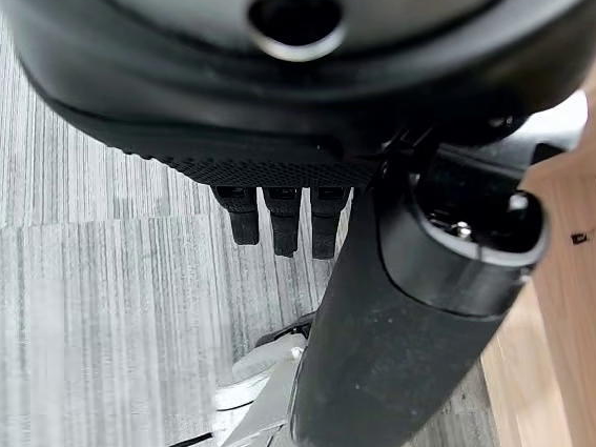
<question>Work out how far the point at [350, 358] is from the point at [219, 291]. [m] Answer in JSON.</question>
<answer>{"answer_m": 0.570}</answer>
<question>Answer this for the image: the point at [520, 284] closer to the camera than the point at [122, 186]? Answer in JSON.</question>
<answer>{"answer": true}</answer>
<question>Seen from the camera, which is farther off, the point at [219, 291] or the point at [350, 358]? Answer in JSON.</question>
<answer>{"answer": "point at [219, 291]"}</answer>
